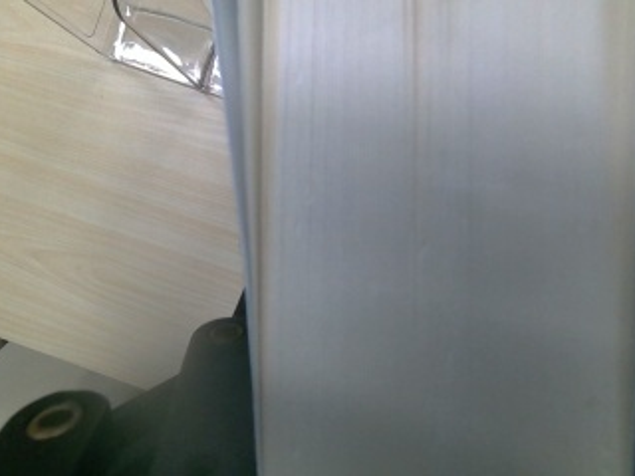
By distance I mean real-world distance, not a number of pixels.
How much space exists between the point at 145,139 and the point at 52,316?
0.156 metres

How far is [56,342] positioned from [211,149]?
194mm

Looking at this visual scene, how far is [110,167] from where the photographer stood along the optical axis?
1.096 ft

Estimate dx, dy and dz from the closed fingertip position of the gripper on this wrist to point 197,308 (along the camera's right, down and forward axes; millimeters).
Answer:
(-103, 45, 216)

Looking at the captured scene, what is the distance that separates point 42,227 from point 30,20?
15.9 centimetres

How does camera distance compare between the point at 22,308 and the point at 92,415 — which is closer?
the point at 92,415

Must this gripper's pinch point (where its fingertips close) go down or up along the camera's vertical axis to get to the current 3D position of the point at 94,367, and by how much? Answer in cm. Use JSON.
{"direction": "down", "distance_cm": 9.2}

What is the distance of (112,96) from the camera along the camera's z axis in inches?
13.10

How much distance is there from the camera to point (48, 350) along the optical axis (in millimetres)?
343

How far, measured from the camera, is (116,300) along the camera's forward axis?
33.6 cm

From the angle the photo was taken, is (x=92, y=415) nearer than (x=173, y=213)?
Yes

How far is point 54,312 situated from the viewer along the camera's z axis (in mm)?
341

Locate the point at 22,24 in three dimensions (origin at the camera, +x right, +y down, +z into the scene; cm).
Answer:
(-22.7, -16.5, 33.9)

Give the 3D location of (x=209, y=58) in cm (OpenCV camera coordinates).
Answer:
(-8.0, -13.4, 32.4)

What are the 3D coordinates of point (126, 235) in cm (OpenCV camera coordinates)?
(-14.6, -0.2, 33.4)

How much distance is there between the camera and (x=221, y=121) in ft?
1.062

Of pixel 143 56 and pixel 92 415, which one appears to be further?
pixel 143 56

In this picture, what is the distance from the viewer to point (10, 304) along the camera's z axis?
0.345 metres

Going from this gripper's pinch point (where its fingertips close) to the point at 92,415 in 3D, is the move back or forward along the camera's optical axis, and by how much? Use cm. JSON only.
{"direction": "back", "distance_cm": 5.0}

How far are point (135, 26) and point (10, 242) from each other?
0.194 metres

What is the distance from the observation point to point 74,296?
339 mm

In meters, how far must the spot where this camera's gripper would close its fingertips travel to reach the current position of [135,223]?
0.268

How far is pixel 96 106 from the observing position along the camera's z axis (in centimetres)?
33.4

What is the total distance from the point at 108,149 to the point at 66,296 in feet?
0.389

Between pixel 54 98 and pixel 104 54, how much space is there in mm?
52
